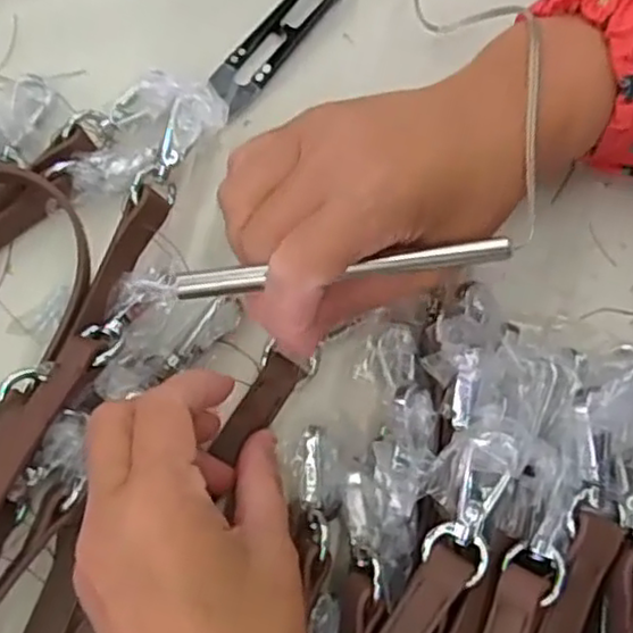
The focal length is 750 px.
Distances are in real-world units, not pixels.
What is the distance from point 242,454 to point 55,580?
9.1 centimetres

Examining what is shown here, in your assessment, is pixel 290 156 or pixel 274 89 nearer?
pixel 290 156

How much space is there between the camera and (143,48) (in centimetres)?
35.5

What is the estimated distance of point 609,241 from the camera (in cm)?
33.9

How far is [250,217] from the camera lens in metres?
0.279

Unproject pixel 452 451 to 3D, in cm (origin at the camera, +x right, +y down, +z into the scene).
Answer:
(5.0, 4.9, 27.3)

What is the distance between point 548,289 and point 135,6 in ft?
0.768

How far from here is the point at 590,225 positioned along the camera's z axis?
0.341 meters

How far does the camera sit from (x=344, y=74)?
1.173 ft

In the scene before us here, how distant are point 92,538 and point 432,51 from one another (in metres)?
0.262

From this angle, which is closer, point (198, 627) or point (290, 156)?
point (198, 627)

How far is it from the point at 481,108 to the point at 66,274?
0.599 ft

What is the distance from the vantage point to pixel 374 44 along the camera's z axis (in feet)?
1.185

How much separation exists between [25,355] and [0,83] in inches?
5.20

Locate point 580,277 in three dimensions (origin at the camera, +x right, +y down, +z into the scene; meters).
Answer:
(0.117, -0.017, 0.334)

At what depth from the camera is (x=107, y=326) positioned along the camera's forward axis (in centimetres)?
29.7

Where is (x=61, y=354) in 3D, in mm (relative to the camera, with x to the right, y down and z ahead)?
(-99, 15, 289)

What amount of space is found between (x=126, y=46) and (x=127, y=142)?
0.180 ft

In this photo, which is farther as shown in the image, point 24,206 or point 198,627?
point 24,206

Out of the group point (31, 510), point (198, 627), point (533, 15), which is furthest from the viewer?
point (533, 15)

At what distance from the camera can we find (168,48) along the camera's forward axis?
0.354 m

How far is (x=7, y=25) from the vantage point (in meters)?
0.349

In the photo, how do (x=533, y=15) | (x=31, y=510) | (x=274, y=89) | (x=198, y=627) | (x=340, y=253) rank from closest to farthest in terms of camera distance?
(x=198, y=627) < (x=340, y=253) < (x=31, y=510) < (x=533, y=15) < (x=274, y=89)
